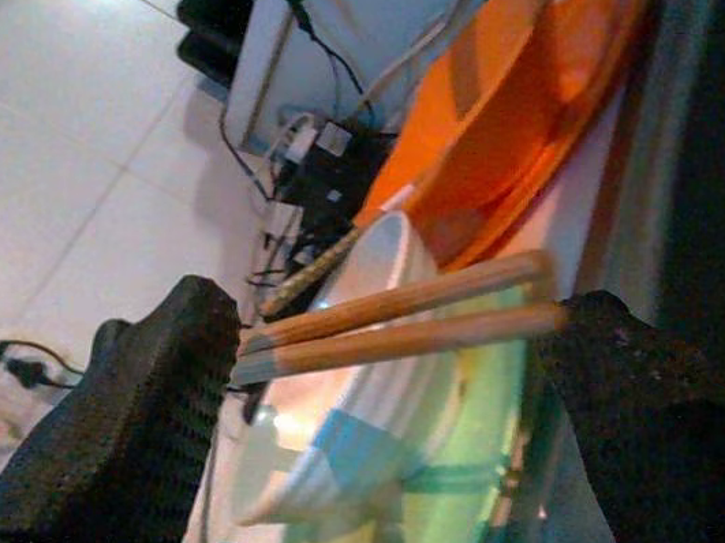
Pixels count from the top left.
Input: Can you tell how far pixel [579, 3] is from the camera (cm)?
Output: 30.2 cm.
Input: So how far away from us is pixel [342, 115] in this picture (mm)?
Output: 714 mm.
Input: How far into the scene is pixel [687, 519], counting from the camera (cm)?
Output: 6.3 cm.
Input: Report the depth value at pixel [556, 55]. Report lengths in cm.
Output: 29.2 cm.
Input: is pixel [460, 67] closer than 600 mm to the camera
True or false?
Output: True.
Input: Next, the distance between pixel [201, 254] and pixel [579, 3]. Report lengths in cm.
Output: 63.8 cm.
